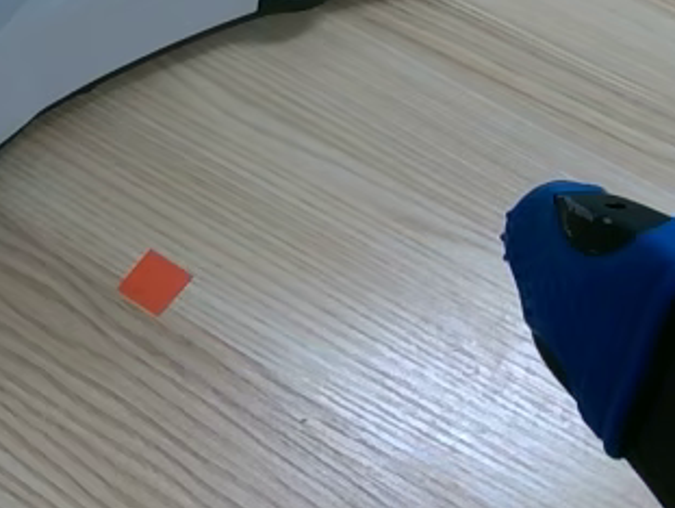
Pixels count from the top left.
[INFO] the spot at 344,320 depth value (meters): 0.304
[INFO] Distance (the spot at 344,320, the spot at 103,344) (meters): 0.084
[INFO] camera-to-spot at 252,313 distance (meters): 0.299
